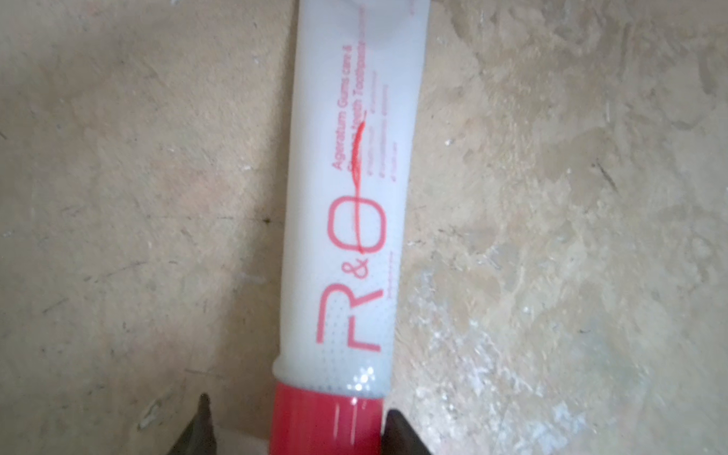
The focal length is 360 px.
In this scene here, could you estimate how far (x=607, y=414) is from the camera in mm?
141

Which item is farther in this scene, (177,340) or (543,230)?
(543,230)

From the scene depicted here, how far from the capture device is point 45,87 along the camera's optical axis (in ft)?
0.309

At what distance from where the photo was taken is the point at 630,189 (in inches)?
6.50

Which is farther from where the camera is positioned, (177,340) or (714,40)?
(714,40)

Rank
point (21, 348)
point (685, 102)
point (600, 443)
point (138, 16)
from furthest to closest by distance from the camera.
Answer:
point (685, 102) > point (600, 443) > point (138, 16) > point (21, 348)

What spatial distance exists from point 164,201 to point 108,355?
4.3 centimetres

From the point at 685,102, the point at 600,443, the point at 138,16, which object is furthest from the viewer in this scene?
the point at 685,102

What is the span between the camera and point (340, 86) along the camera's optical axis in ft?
0.352

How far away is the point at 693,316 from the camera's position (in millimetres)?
163

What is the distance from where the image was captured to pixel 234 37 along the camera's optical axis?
4.64 inches

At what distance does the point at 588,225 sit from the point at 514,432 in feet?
0.254

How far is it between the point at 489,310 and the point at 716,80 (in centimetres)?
16.1

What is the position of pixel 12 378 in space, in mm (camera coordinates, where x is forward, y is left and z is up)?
(80, 92, -37)

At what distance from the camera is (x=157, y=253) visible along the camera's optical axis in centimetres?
9.7

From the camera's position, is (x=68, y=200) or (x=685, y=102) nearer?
(x=68, y=200)

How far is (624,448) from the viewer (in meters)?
0.141

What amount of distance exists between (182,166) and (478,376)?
115mm

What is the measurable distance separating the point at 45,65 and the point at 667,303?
9.14 inches

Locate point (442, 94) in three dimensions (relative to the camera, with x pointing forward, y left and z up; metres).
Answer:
(0.143, -0.028, 0.047)

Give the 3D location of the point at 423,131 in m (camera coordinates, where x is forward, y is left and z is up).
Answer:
(0.137, -0.020, 0.033)

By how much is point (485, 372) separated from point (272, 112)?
10.8 centimetres

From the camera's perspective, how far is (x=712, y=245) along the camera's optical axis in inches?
6.86
